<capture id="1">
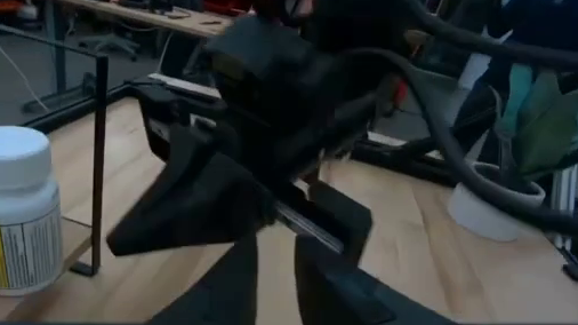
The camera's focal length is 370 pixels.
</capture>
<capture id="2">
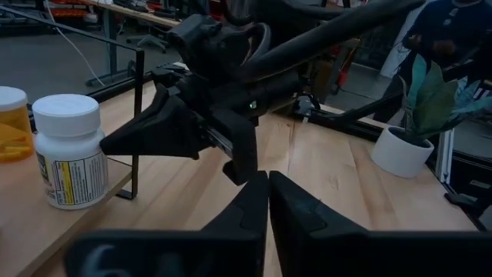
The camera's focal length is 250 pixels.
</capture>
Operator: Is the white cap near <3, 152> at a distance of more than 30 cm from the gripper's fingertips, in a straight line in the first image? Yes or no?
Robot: no
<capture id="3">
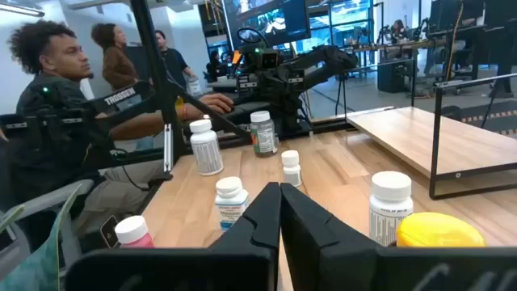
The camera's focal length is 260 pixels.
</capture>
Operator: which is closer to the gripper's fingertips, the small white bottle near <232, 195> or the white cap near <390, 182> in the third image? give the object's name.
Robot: white cap
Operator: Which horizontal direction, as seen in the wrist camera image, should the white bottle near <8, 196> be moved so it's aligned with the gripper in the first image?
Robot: right
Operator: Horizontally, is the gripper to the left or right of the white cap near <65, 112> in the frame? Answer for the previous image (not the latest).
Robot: right
